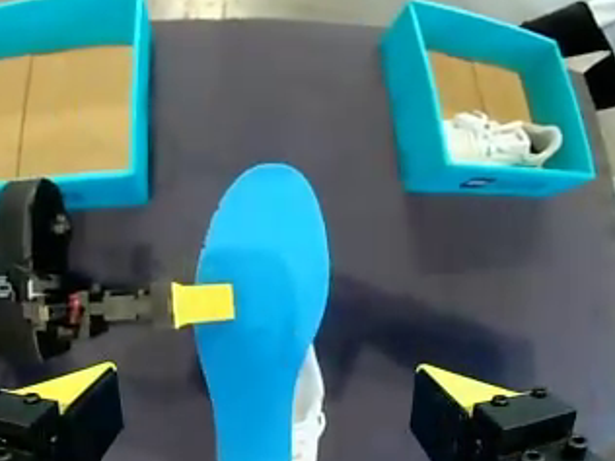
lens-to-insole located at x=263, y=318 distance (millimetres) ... 257
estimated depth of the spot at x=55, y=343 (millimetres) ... 197
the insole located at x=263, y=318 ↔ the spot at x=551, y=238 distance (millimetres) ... 733
